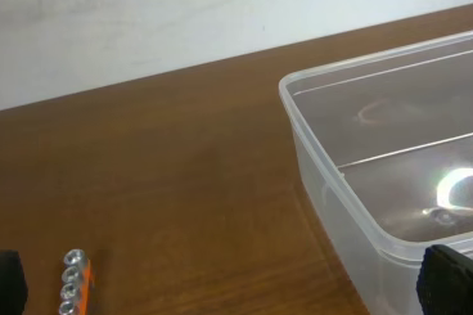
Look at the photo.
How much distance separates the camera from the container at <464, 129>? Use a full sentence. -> Along the camera's viewing axis, the container at <464, 129> is 37.3cm out.
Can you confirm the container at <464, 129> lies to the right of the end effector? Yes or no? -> yes
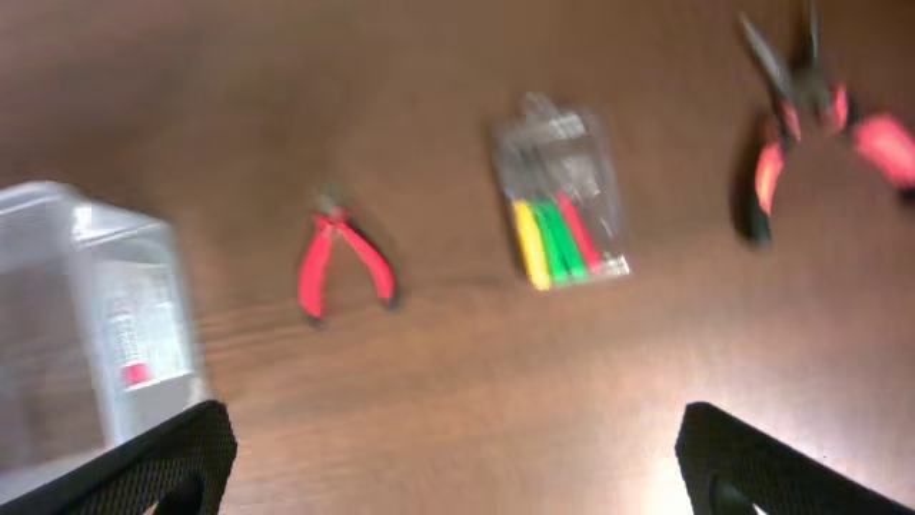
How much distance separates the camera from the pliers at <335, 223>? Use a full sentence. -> Along the camera's viewing axis, the pliers at <335, 223> is 34.1cm out.
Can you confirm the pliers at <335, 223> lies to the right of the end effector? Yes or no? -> no
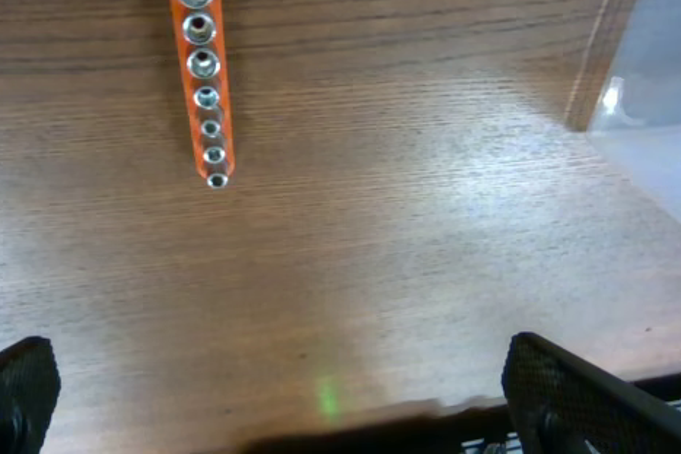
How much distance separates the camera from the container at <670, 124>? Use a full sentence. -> Along the camera's viewing axis, the container at <670, 124> is 25.5cm out.
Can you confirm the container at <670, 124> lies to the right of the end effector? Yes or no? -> yes
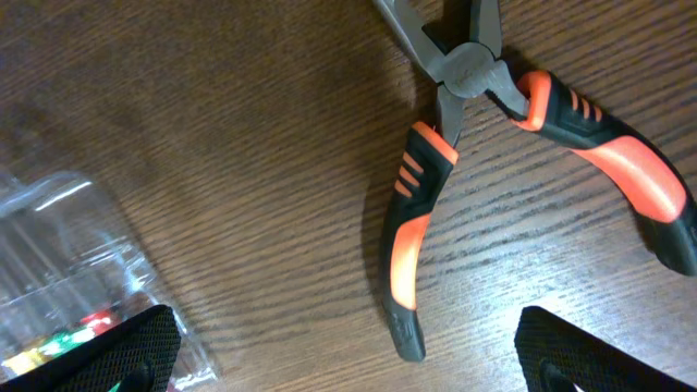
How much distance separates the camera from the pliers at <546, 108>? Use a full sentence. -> Along the camera's viewing axis, the pliers at <546, 108> is 10.6cm out.
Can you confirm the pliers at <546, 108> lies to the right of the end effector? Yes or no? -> yes
